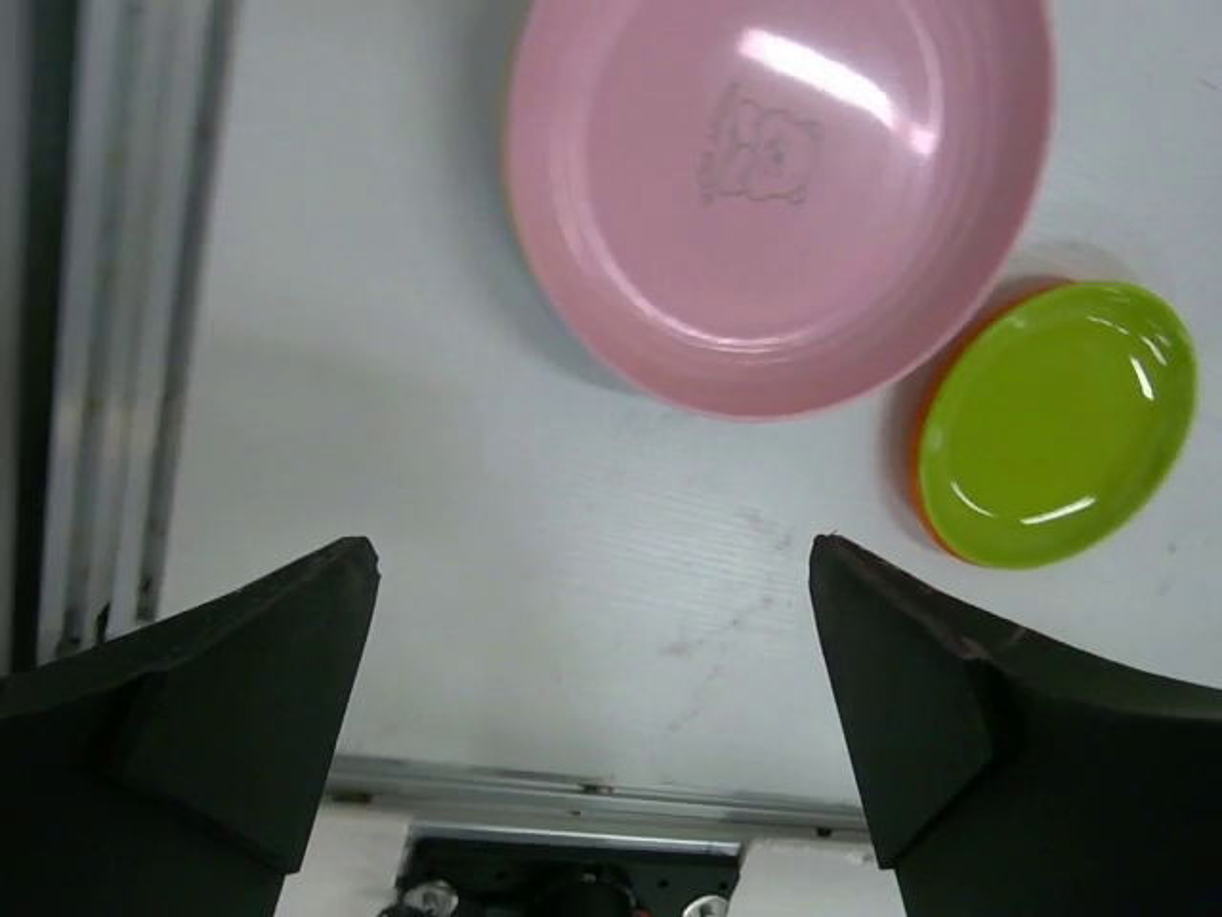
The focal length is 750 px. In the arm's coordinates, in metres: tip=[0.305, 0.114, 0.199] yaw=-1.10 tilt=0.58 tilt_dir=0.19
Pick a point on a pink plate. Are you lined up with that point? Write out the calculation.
Pink plate: pixel (770, 195)
Spot straight below the gripper: (524, 367)
Offset right in the image ≈ 0.099 m
Offset up in the image ≈ 0.069 m
Image right, in the arm's axes = (cos(yaw), sin(yaw)) = (cos(-1.10), sin(-1.10)) = (0.454, -0.891)
Image up, in the arm's axes = (-sin(yaw), cos(yaw)) = (0.891, 0.454)
Move = offset right × image right + offset up × image up = 0.099 × (0.454, -0.891) + 0.069 × (0.891, 0.454) = (0.106, -0.057) m
Target = tip + move = (0.305, 0.114) + (0.106, -0.057) = (0.411, 0.057) m
Distance to move = √(0.106² + (-0.057)²) = 0.120 m
Lined up (within 0.02 m)? 0.120 ≥ 0.02, so no
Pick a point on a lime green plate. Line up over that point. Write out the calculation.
Lime green plate: pixel (1058, 421)
Spot straight below the gripper: (524, 367)
Offset right in the image ≈ 0.268 m
Offset up in the image ≈ -0.038 m
Image right, in the arm's axes = (cos(yaw), sin(yaw)) = (cos(-1.10), sin(-1.10)) = (0.454, -0.891)
Image up, in the arm's axes = (-sin(yaw), cos(yaw)) = (0.891, 0.454)
Move = offset right × image right + offset up × image up = 0.268 × (0.454, -0.891) + (-0.038) × (0.891, 0.454) = (0.088, -0.256) m
Target = tip + move = (0.305, 0.114) + (0.088, -0.256) = (0.393, -0.142) m
Distance to move = √(0.088² + (-0.256)²) = 0.271 m
Already lined up (within 0.02 m)? 0.271 ≥ 0.02, so no
